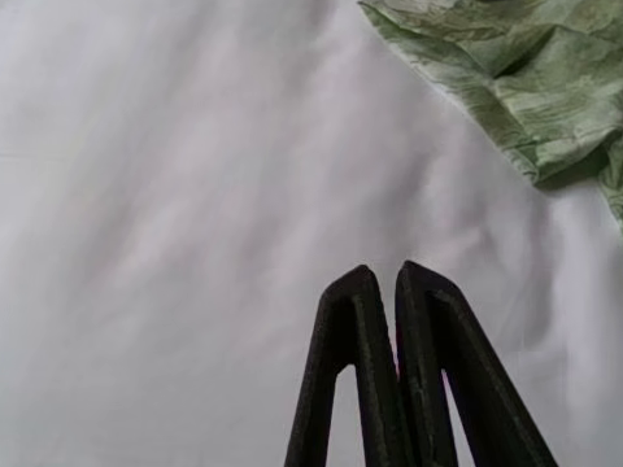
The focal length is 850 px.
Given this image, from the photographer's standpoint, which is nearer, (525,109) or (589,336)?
(589,336)

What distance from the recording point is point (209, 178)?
39.1 cm

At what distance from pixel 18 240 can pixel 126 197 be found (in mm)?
50

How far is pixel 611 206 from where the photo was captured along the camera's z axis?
0.409 meters

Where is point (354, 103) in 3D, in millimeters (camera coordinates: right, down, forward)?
(23, -66, 446)

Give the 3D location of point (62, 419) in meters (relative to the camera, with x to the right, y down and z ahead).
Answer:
(-0.090, 0.067, 0.296)

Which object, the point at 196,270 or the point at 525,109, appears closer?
the point at 196,270

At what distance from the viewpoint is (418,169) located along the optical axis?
0.416m

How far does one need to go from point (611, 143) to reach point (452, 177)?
0.082 m

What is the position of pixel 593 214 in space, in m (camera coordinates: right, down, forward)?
(0.137, -0.008, 0.409)

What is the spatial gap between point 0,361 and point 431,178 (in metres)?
0.216

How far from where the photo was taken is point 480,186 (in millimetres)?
414

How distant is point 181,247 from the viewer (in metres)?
0.360

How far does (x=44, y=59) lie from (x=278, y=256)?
0.171m

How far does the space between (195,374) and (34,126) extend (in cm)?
15.6

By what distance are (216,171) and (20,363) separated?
13.2 cm

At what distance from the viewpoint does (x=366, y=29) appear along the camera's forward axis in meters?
0.497

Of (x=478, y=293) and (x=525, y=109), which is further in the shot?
(x=525, y=109)

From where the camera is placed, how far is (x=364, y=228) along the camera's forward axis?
1.258 ft

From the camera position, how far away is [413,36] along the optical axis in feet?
1.611

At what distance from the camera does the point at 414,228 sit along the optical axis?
15.30 inches
